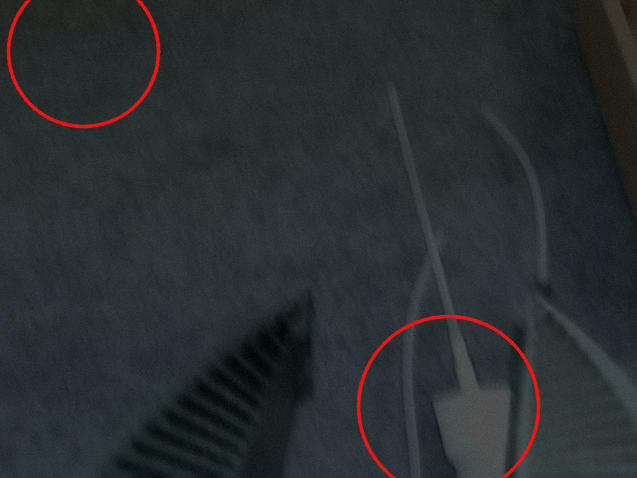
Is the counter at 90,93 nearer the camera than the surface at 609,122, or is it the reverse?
The surface at 609,122

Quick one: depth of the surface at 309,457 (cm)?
Around 20 centimetres

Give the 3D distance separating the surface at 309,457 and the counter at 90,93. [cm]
Around 19 centimetres

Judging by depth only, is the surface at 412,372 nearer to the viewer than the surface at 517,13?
Yep

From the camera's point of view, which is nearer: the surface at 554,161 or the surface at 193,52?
The surface at 554,161

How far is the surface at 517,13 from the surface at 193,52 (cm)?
Around 14 centimetres

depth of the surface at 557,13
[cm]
Around 27 centimetres

